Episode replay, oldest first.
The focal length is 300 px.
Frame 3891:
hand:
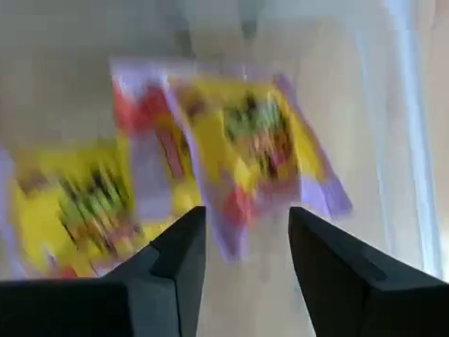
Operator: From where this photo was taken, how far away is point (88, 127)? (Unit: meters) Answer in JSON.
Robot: {"estimate_m": 0.152}
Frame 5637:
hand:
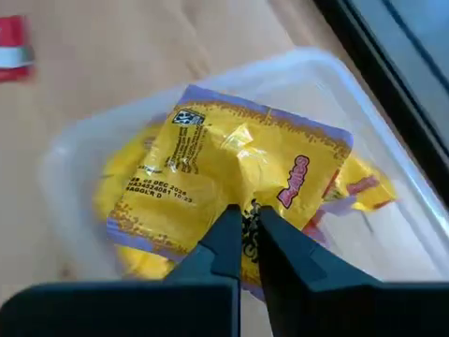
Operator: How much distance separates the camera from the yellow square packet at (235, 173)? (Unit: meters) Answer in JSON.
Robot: {"estimate_m": 0.113}
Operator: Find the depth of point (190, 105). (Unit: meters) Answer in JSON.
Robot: {"estimate_m": 0.131}
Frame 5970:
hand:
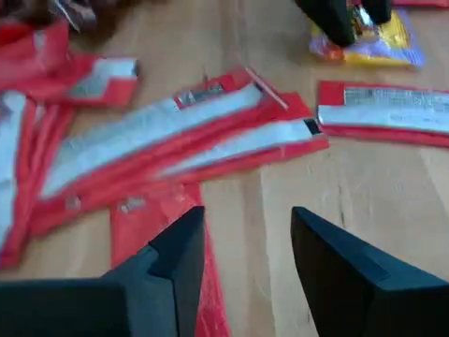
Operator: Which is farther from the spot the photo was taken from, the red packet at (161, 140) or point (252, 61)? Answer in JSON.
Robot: {"estimate": "point (252, 61)"}
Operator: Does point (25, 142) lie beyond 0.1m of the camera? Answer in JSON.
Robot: {"estimate": true}
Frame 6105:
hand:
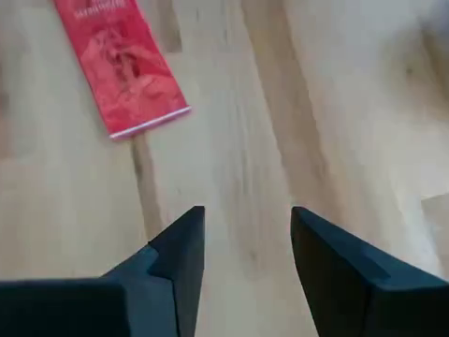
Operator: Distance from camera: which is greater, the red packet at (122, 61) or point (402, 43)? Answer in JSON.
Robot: {"estimate": "point (402, 43)"}
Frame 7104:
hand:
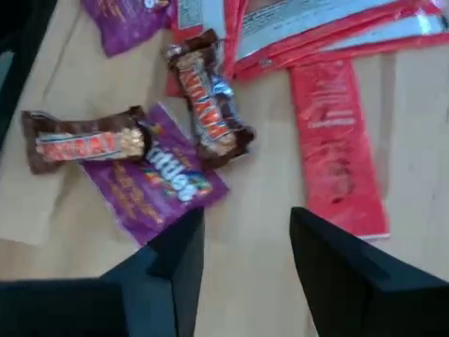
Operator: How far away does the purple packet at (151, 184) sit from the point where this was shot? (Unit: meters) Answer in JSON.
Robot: {"estimate_m": 0.204}
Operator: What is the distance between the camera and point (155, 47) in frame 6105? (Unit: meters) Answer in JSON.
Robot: {"estimate_m": 0.183}
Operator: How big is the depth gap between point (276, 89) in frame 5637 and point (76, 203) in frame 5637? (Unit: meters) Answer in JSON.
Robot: {"estimate_m": 0.074}
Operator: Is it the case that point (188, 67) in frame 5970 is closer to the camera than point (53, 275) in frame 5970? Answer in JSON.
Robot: {"estimate": false}
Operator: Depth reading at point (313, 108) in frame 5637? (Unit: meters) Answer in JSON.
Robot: {"estimate_m": 0.261}
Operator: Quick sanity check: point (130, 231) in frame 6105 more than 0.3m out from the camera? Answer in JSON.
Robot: {"estimate": false}
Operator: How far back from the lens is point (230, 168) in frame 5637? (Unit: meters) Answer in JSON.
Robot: {"estimate_m": 0.114}
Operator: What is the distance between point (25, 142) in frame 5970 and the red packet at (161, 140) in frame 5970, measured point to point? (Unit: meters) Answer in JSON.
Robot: {"estimate_m": 0.077}
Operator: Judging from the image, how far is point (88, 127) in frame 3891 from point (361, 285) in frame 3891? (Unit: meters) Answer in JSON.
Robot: {"estimate_m": 0.140}
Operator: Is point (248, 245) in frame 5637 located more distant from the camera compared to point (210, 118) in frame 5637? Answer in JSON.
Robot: {"estimate": false}
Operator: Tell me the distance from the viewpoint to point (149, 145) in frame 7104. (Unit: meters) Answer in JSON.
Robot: {"estimate_m": 0.206}
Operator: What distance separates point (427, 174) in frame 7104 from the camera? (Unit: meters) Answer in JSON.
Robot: {"estimate_m": 0.197}
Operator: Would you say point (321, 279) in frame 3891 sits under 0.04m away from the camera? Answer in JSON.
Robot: {"estimate": false}
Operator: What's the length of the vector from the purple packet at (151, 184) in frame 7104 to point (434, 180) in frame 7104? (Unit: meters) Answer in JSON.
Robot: {"estimate_m": 0.185}
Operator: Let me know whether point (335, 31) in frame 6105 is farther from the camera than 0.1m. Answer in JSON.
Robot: {"estimate": true}
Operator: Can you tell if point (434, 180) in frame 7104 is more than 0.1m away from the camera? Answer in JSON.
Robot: {"estimate": true}
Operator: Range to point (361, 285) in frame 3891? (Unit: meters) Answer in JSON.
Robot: {"estimate_m": 0.060}
